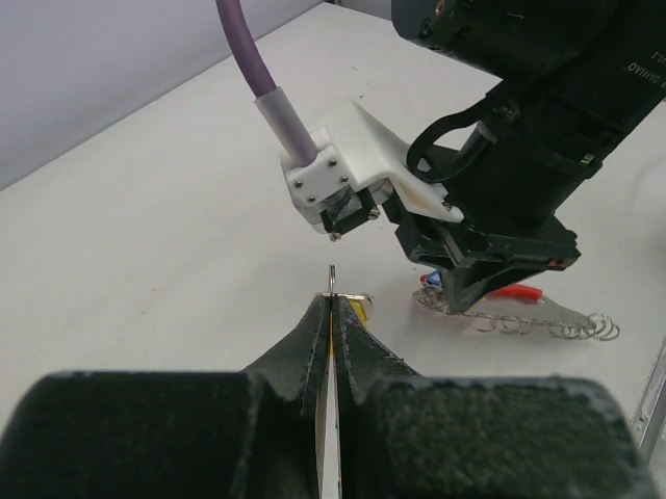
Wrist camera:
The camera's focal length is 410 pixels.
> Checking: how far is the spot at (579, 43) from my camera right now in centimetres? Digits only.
13.8
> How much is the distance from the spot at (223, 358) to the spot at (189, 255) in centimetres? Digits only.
13.0
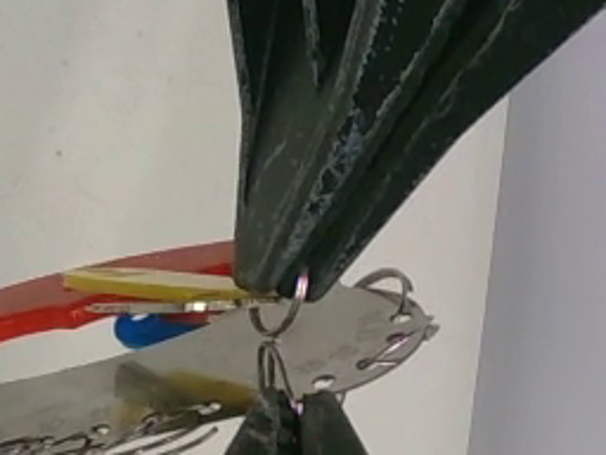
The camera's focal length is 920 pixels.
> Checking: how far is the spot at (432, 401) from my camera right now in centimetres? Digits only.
66.1
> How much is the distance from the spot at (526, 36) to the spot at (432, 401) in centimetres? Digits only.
56.4
